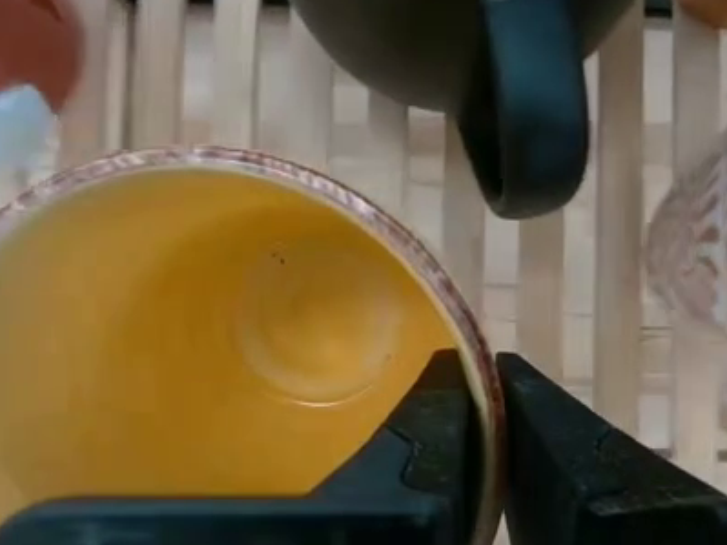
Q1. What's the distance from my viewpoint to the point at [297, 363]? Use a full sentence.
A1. The range from the camera to the point at [297, 363] is 14.7 centimetres.

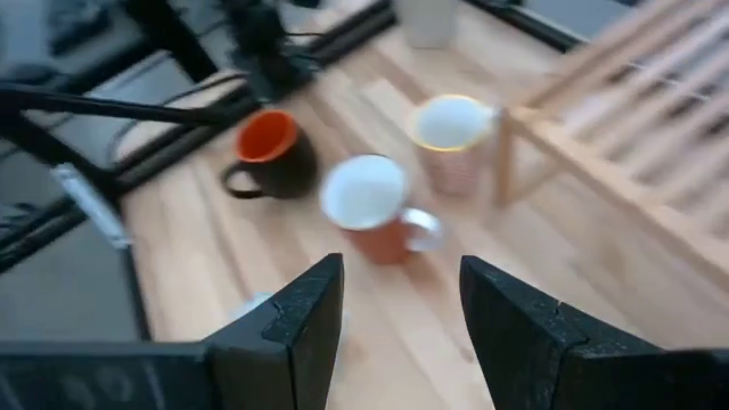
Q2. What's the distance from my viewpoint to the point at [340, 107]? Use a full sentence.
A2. The range from the camera to the point at [340, 107] is 63.6 centimetres.

